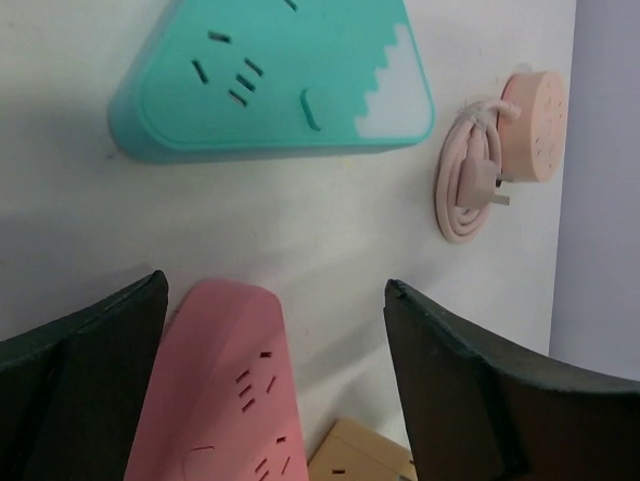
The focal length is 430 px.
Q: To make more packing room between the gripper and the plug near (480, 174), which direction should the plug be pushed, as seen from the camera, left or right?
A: Right
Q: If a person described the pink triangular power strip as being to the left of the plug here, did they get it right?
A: Yes
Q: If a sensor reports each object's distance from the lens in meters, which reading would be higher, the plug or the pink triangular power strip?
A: The plug
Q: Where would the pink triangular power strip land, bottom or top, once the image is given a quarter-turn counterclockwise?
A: Bottom
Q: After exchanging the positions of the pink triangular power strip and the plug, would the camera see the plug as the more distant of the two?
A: No
